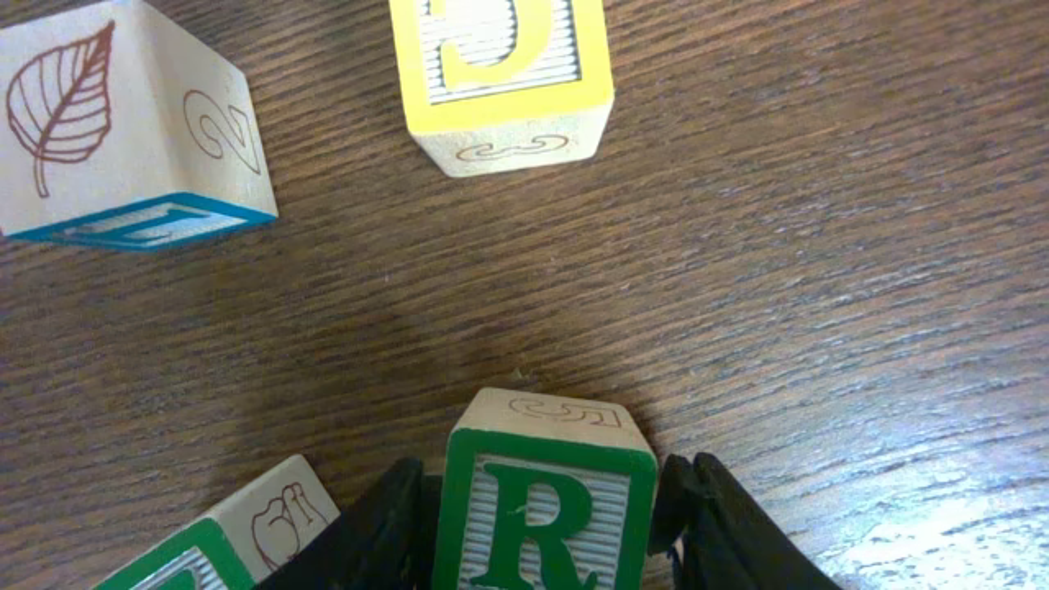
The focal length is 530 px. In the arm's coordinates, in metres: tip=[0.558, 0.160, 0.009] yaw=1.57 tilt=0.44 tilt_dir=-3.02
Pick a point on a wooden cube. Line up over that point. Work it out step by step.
Wooden cube: pixel (551, 472)
Where the gripper would land: (518, 488)
Error right in the picture ≈ 0.006 m
Error up in the picture ≈ 0.009 m
Picture right, in the arm's axes = (cos(yaw), sin(yaw)) = (cos(1.57), sin(1.57)) = (0.001, 1.000)
Picture up, in the arm's axes = (-sin(yaw), cos(yaw)) = (-1.000, 0.001)
Move = error right × picture right + error up × picture up = 0.006 × (0.001, 1.000) + 0.009 × (-1.000, 0.001) = (-0.009, 0.006) m
Target = tip + move = (0.558, 0.160) + (-0.009, 0.006) = (0.549, 0.166) m
Length of the move = √((-0.009)² + 0.006²) = 0.011 m
Lined up before the move (within 0.02 m)? 0.011 < 0.02, so yes
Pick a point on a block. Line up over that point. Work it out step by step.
Block: pixel (504, 66)
Where the gripper would land: (518, 488)
Error right in the picture ≈ -0.002 m
Error up in the picture ≈ 0.070 m
Picture right, in the arm's axes = (cos(yaw), sin(yaw)) = (cos(1.57), sin(1.57)) = (0.001, 1.000)
Picture up, in the arm's axes = (-sin(yaw), cos(yaw)) = (-1.000, 0.001)
Move = error right × picture right + error up × picture up = -0.002 × (0.001, 1.000) + 0.070 × (-1.000, 0.001) = (-0.070, -0.002) m
Target = tip + move = (0.558, 0.160) + (-0.070, -0.002) = (0.488, 0.158) m
Length of the move = √((-0.070)² + (-0.002)²) = 0.070 m
Lined up before the move (within 0.02 m)? 0.070 ≥ 0.02, so no
